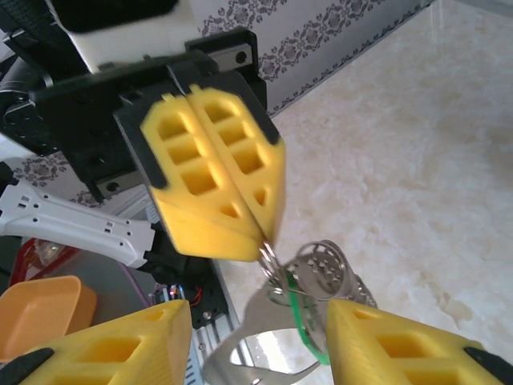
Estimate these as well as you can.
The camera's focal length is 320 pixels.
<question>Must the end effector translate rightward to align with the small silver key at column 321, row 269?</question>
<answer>yes</answer>
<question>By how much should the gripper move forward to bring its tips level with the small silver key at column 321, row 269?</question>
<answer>0.024 meters</answer>
